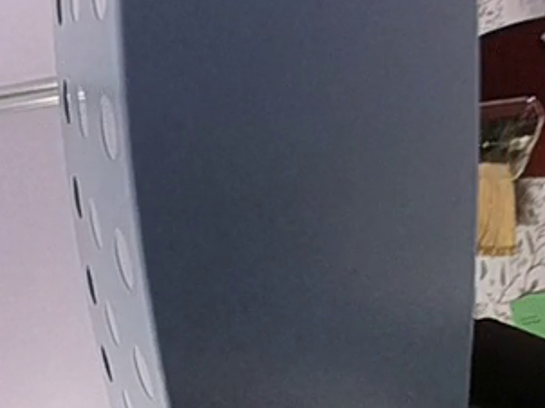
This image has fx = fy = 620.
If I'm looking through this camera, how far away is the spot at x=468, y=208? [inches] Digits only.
2.6
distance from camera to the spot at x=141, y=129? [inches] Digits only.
2.1
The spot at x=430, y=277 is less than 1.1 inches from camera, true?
no
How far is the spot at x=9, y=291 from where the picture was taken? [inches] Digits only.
32.4
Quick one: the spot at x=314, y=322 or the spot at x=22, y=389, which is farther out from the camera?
spot at x=22, y=389
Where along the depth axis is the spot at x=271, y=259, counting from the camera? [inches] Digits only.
2.4
